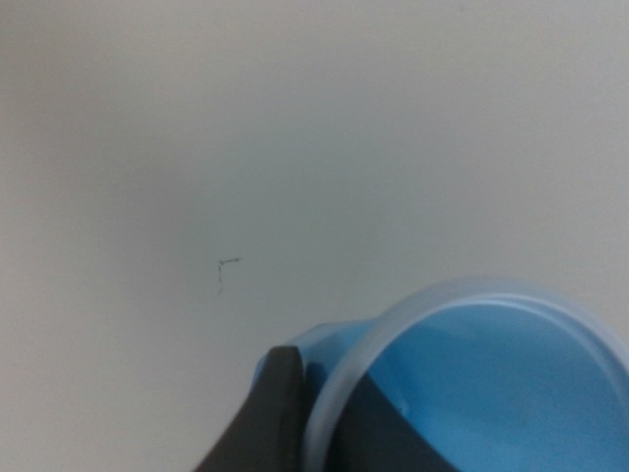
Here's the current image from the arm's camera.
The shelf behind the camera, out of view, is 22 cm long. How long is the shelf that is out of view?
22 cm
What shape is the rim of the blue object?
Round
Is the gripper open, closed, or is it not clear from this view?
Not clear from this view
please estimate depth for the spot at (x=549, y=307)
249 millimetres
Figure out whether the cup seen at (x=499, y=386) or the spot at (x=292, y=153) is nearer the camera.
The cup seen at (x=499, y=386)
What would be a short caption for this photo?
Blue cup by dark gripper fingers
